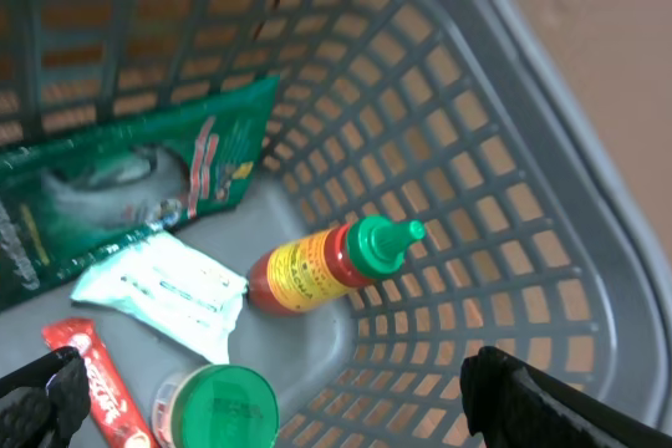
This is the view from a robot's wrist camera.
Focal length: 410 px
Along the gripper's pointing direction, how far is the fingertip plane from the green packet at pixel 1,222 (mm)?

About 123 mm

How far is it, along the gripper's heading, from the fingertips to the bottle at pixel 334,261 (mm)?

About 164 mm

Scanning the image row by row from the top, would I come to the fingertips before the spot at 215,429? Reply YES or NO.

YES

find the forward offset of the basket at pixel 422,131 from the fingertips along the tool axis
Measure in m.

About 0.224 m

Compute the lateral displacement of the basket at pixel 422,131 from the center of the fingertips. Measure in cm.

10.4 cm right

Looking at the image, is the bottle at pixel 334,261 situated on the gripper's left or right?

Right

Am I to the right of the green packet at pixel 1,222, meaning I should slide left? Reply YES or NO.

YES

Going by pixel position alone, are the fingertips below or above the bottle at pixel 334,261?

Below

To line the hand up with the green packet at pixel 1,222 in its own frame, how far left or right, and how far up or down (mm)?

149 mm left / 21 mm down

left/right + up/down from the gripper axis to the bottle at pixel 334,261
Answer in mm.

36 mm right / 71 mm down

